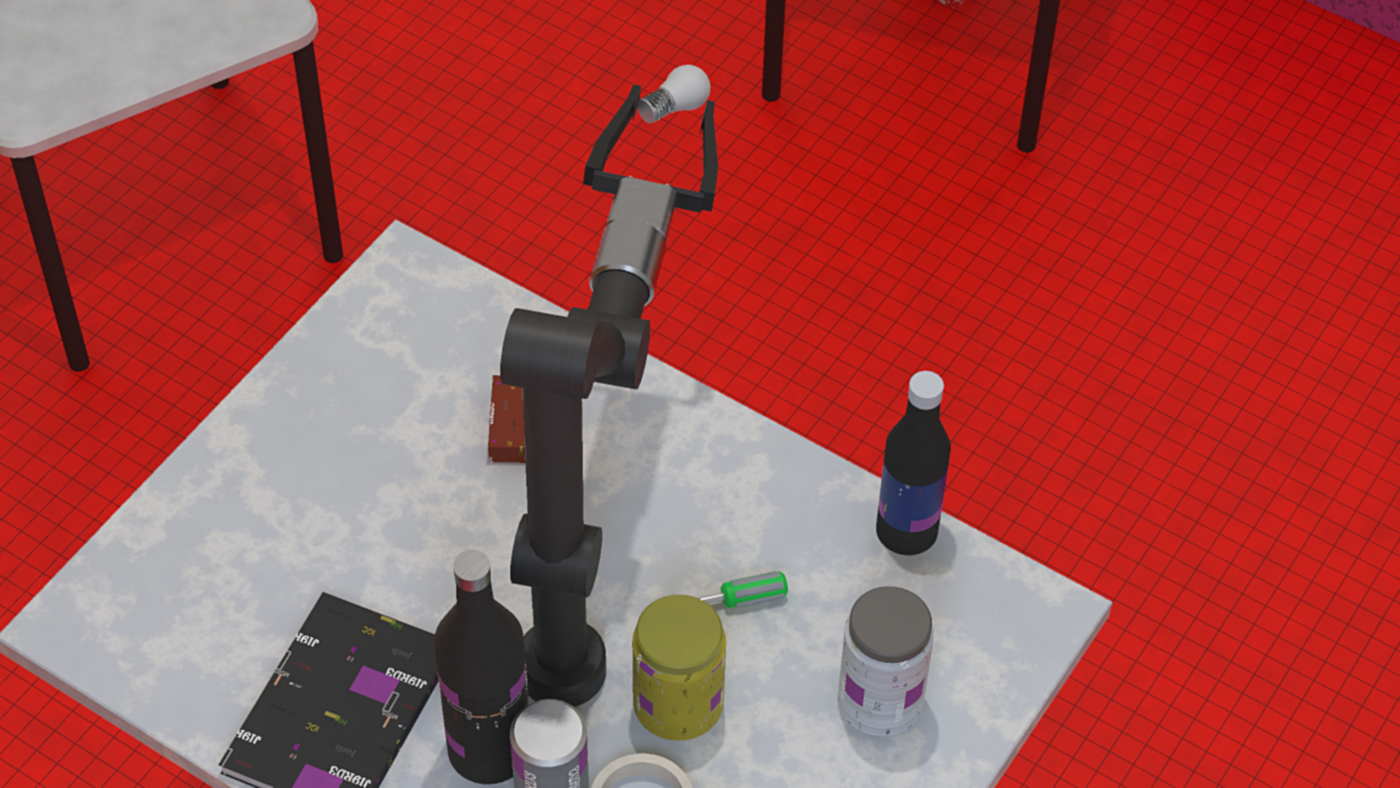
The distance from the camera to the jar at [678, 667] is 236 cm.
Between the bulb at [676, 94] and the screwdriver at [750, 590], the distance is 47 cm.
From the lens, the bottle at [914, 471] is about 247 cm away.
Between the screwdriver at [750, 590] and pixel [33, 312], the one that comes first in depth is the screwdriver at [750, 590].
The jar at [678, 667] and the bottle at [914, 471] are 29 cm apart.
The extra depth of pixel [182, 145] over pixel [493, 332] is 117 cm.
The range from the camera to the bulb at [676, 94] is 254 cm.
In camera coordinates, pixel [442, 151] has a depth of 391 cm.
